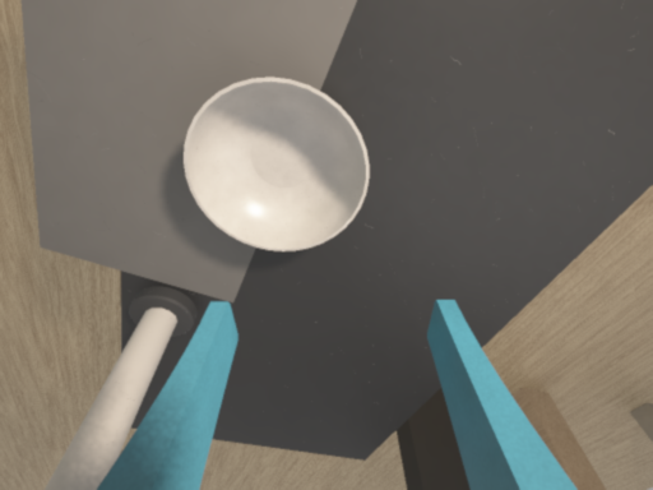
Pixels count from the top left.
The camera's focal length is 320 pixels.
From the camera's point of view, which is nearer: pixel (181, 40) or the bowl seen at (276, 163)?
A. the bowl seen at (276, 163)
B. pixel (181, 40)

B.

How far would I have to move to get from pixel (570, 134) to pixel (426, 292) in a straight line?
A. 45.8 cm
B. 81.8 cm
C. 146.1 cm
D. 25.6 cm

D.

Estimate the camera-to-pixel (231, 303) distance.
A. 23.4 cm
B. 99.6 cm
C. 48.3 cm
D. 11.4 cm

C.

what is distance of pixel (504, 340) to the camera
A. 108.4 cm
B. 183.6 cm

B.

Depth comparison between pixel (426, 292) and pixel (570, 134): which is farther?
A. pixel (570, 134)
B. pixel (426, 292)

B.

